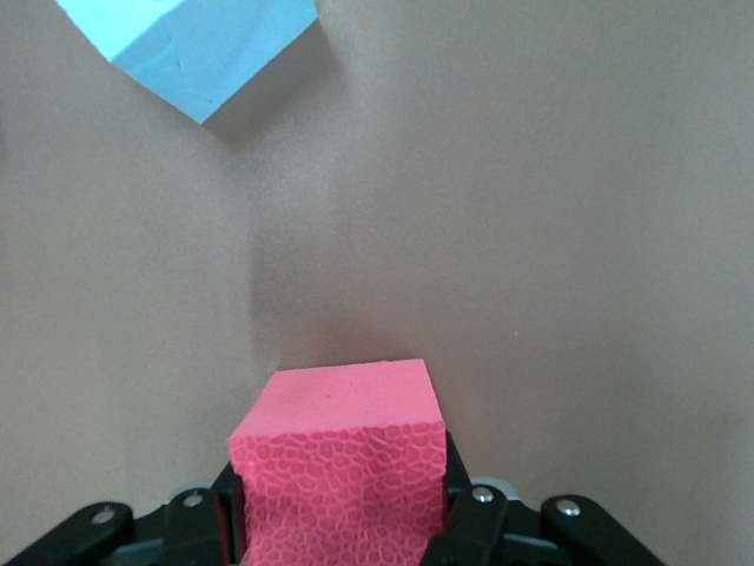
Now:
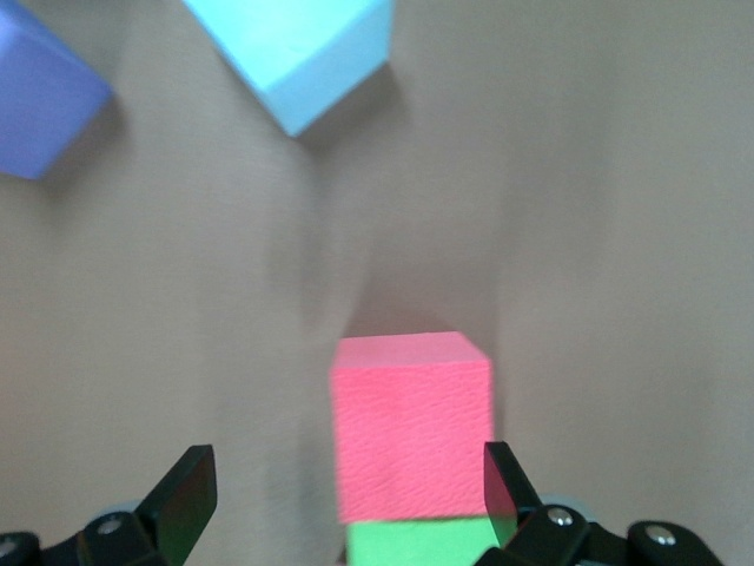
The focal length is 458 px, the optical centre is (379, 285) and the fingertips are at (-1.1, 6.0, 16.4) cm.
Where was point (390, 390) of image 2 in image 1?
[313, 464]
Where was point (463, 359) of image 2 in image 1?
[412, 414]
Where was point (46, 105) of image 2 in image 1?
out of view
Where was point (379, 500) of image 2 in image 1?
out of view
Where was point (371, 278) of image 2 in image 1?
[310, 299]
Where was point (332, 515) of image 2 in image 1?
out of view
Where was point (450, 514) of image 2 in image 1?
out of view
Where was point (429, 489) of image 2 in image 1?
out of view
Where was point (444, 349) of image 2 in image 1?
[394, 394]
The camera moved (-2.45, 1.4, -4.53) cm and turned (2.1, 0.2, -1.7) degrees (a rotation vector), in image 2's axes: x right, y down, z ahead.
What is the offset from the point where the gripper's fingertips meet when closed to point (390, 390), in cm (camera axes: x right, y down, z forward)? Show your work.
Match in image 1: (313, 464)
Lens distortion: small
Corrected for the turn = (313, 464) rotated by (-2.1, -0.2, 1.7) degrees = (305, 482)
Disparity in y = 482 - 390 = 92 px
Pixels from centre = 482 - 285 = 197 px
Depth = (focal length × move down - pixels from centre × move ahead) / disparity = (458 × 1.4 - 197 × (-4.53)) / 92 = (641.2 - (-892.41)) / 92 = 1533.61 / 92 = 16.7 cm
Right of the camera = (x - centre x) × depth / focal length = (390 - 379) × 16.7 / 458 = 0.4 cm
Down from the camera = (y - centre y) × depth / focal length = (390 - 285) × 16.7 / 458 = 3.8 cm
From the fingertips = (right, down, depth) - fingertips = (0.4, 3.8, 16.7) - (-1.1, 6.0, 16.4) = (1.5, -2.2, 0.3) cm
Would closing now pinch that exact spot? no
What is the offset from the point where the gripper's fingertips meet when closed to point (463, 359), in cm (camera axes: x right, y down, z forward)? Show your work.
Match in image 1: (412, 414)
Lens distortion: small
Corrected for the turn = (412, 414) rotated by (-2.1, -0.2, 1.7) degrees = (407, 433)
Disparity in y = 433 - 359 = 74 px
Pixels from centre = 433 - 285 = 148 px
Depth = (focal length × move down - pixels from centre × move ahead) / disparity = (458 × 1.4 - 148 × (-4.53)) / 74 = (641.2 - (-670.44)) / 74 = 1311.64 / 74 = 17.7 cm
Right of the camera = (x - centre x) × depth / focal length = (463 - 379) × 17.7 / 458 = 3.2 cm
Down from the camera = (y - centre y) × depth / focal length = (359 - 285) × 17.7 / 458 = 2.9 cm
From the fingertips = (right, down, depth) - fingertips = (3.2, 2.9, 17.7) - (-1.1, 6.0, 16.4) = (4.3, -3.1, 1.3) cm
Would closing now pinch that exact spot? no
